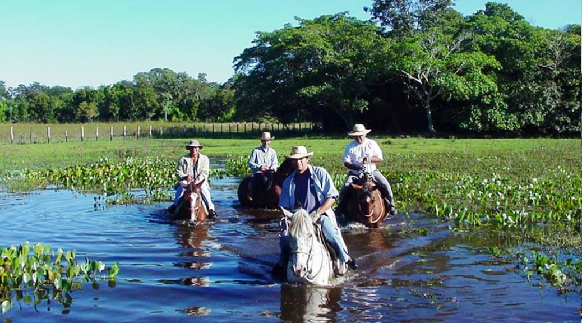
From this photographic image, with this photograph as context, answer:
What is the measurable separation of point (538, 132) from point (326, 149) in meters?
16.3

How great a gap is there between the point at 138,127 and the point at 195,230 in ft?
126

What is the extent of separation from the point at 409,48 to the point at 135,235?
29625 millimetres

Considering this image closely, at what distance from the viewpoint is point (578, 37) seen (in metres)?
36.8

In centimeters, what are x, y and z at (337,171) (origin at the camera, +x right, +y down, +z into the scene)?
(136, 29, 1900)

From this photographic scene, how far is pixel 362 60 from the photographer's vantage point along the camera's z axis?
41.7 m

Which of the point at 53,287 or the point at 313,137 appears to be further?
the point at 313,137

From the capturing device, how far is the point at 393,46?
38969mm

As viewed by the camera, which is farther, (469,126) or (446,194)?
(469,126)

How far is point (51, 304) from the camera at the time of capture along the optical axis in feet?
23.2

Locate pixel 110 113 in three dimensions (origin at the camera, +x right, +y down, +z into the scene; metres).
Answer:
(-18.38, -4.89, 65.75)

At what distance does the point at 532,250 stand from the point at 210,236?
16.9ft

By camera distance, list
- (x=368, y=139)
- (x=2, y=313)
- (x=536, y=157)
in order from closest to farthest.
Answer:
(x=2, y=313) < (x=368, y=139) < (x=536, y=157)

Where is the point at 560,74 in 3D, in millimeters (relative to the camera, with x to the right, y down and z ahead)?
(15959, -5121, 38125)

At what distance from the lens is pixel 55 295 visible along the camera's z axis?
7.35 metres

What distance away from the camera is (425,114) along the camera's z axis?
42125 millimetres

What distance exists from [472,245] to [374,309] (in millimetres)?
3415

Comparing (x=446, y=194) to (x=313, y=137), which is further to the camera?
(x=313, y=137)

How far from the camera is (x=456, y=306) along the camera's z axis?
685cm

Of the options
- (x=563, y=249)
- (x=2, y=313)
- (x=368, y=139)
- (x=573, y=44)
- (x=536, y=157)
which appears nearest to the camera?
(x=2, y=313)

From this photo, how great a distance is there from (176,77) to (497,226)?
210ft

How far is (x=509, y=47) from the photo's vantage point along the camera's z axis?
39.0 metres

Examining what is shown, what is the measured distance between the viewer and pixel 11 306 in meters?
6.91
